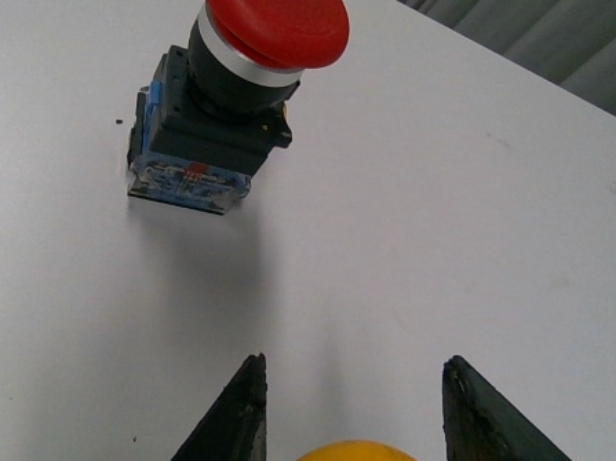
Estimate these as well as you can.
How far off is the red button near (232, 81) from whoever took this picture?
I'd estimate 13.1 cm.
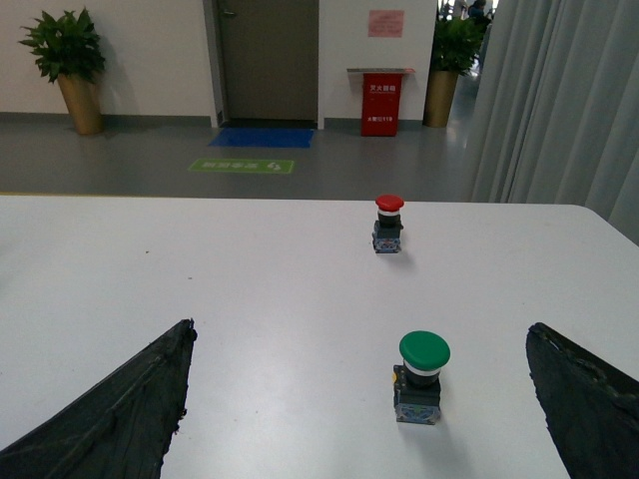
How far off is the red-capped button near (389, 222) from whoever took this picture?
I'd estimate 53.0 cm.
